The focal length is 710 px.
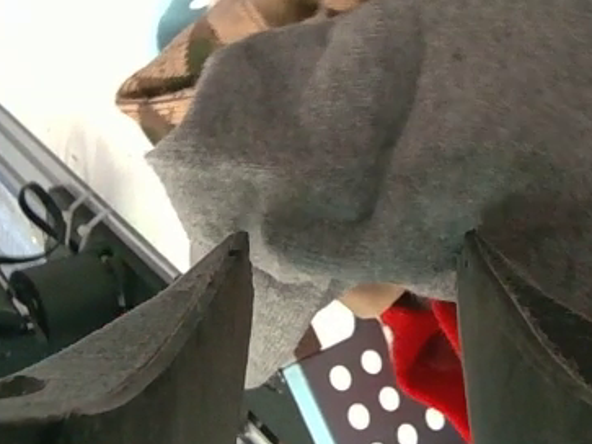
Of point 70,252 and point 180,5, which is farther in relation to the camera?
point 70,252

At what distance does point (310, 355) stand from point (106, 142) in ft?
0.953

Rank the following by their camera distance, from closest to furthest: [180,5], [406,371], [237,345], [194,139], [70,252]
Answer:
[237,345] < [194,139] < [406,371] < [180,5] < [70,252]

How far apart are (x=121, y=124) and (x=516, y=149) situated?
0.374 meters

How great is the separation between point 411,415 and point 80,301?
269 mm

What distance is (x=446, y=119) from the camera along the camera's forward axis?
0.141 m

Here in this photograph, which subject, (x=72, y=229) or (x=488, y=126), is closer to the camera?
(x=488, y=126)

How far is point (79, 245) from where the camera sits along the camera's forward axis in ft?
1.734

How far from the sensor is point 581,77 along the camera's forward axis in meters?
0.131

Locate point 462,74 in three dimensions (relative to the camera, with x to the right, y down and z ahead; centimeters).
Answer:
(3.4, -3.0, 14.0)

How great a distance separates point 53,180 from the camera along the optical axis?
0.562m

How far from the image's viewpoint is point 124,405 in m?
0.069

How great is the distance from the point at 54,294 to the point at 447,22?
14.60 inches

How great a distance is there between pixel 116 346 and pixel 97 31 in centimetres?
41.7

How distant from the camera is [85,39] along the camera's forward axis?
0.481 m

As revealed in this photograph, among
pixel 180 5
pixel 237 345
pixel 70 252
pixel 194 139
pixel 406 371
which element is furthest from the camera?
pixel 70 252

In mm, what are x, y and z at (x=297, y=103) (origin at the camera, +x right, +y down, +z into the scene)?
(1, -27, 157)

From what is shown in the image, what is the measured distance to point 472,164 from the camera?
139 millimetres

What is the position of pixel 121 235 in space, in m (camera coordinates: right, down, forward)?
(-0.118, 0.008, 0.497)

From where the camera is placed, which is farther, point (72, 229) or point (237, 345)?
point (72, 229)

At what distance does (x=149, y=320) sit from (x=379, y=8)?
85mm

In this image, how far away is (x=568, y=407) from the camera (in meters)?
0.070

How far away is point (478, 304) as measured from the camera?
0.119 m
